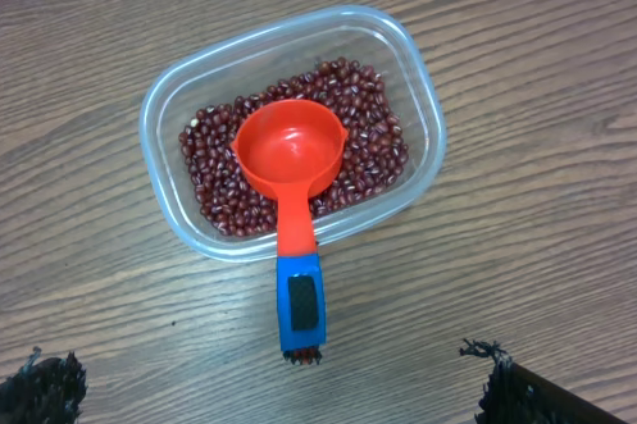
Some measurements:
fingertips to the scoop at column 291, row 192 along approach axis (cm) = 14
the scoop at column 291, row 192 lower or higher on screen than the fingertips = higher
